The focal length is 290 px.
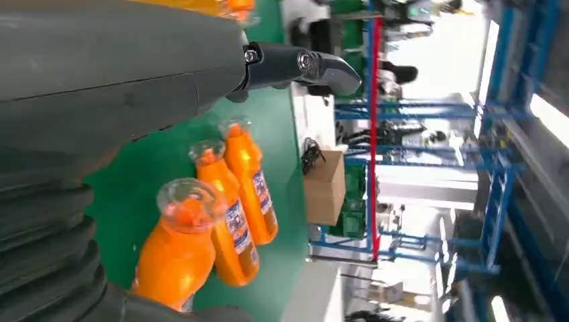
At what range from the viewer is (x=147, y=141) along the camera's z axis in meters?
0.402

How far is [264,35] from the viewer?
712 mm

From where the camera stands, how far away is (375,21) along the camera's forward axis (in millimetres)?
1928
